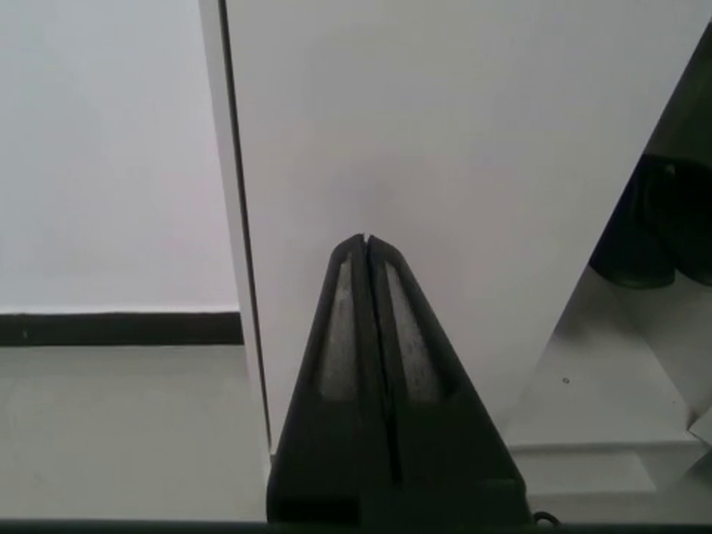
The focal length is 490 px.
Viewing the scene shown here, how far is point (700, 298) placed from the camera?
0.56 metres

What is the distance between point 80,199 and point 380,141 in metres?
0.48

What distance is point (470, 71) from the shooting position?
0.25 metres

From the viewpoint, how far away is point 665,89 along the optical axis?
269mm

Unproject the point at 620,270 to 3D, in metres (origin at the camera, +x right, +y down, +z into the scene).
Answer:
(0.216, 0.003, 0.413)

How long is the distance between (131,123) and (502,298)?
43.3 cm

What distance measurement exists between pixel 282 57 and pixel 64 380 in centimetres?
67.1

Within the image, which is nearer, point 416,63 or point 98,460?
point 416,63

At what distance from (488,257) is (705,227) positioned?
0.26m

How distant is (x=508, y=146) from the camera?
0.922 ft

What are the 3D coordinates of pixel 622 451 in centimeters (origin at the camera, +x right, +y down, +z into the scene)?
(35.4, 24.7, 66.7)

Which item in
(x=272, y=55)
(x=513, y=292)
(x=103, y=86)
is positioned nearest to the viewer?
(x=272, y=55)

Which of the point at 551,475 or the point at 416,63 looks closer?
the point at 416,63

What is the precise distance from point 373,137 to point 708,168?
1.299 ft

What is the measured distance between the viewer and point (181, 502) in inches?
23.28

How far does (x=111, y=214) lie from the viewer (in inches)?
23.72

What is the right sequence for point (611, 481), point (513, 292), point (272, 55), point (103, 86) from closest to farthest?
point (272, 55) < point (513, 292) < point (103, 86) < point (611, 481)

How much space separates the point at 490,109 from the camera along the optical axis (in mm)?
265

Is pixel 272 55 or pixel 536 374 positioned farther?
pixel 536 374

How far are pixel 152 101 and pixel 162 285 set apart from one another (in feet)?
0.89

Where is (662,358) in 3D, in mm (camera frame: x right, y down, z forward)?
(378, 113, 623)

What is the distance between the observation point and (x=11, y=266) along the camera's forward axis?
0.64 m

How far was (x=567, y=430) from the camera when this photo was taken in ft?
1.81
